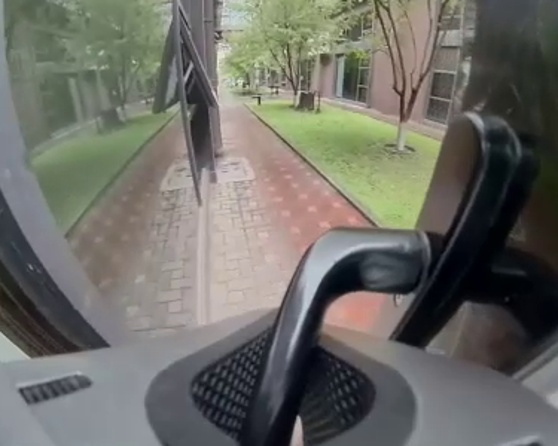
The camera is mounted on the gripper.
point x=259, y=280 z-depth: 1.56 meters.
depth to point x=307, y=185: 2.73 meters.
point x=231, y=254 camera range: 1.77 meters.
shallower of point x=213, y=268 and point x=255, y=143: Point x=213, y=268.
